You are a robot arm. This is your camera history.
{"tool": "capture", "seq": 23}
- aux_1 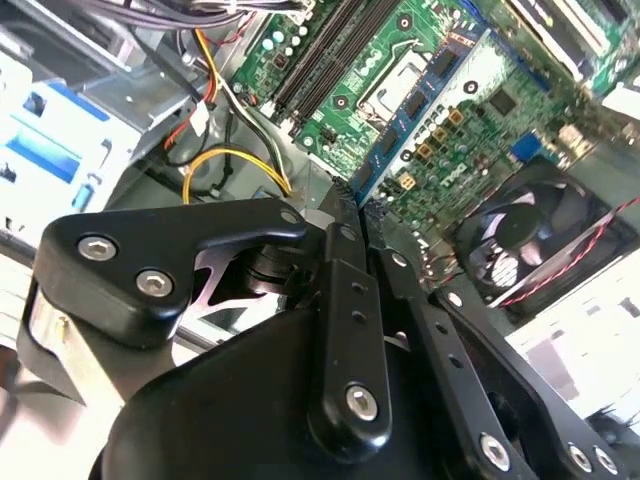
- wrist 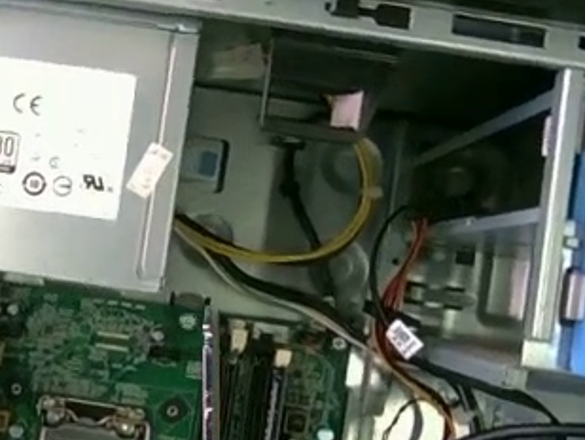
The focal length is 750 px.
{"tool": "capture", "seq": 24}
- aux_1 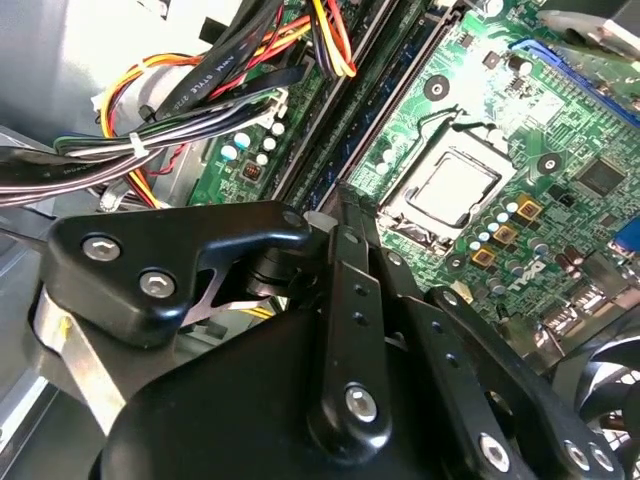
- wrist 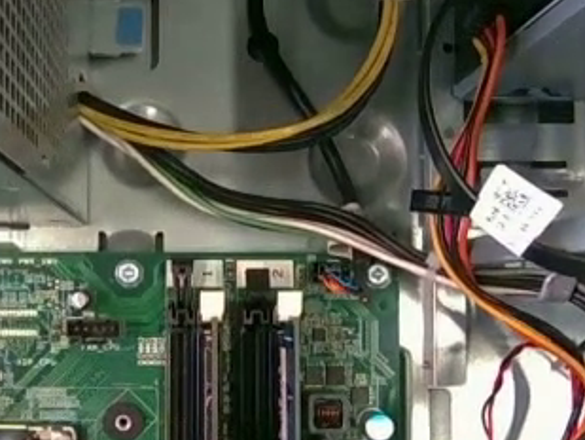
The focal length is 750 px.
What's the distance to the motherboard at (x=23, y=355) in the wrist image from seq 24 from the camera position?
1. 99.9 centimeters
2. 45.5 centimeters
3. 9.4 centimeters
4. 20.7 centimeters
4
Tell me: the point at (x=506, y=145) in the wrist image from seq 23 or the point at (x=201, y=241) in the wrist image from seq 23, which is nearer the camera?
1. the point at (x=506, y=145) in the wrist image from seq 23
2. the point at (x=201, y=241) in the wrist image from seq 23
1
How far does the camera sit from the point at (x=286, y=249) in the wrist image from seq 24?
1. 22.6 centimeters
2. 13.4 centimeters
1
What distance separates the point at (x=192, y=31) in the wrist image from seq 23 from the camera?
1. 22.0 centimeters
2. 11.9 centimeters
1
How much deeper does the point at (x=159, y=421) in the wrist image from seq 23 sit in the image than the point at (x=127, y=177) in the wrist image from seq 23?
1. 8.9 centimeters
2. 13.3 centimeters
2
